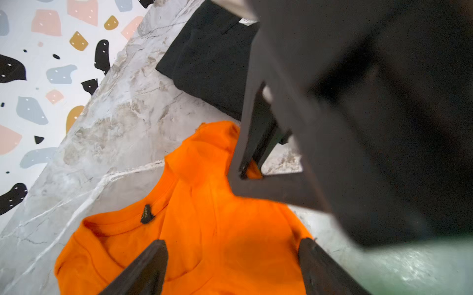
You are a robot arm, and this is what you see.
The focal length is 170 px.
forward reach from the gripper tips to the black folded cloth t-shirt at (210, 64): 17.5 cm
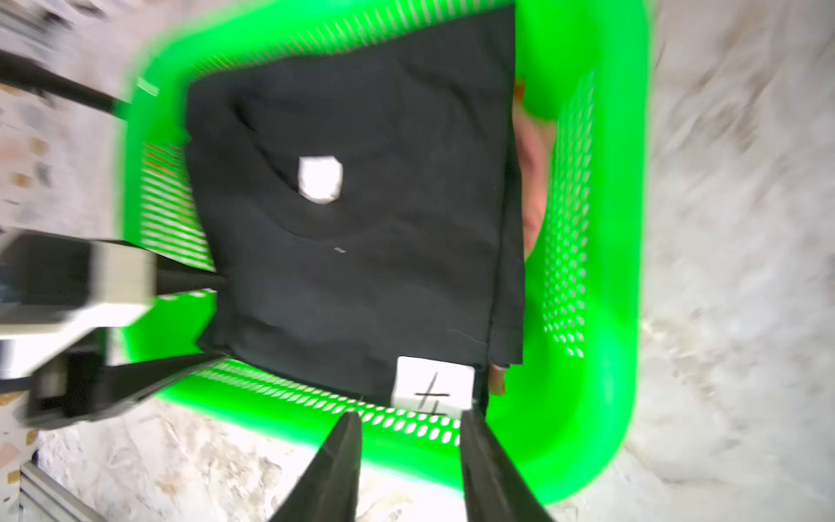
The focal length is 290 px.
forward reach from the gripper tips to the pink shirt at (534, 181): 12.3 cm
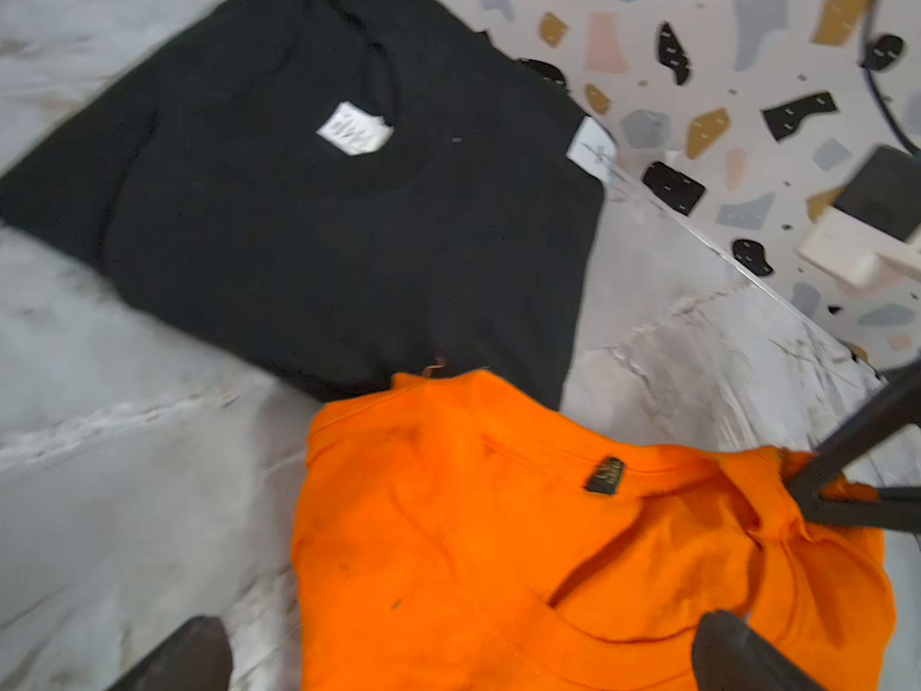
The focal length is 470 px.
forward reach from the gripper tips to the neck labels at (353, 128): 20.5 cm
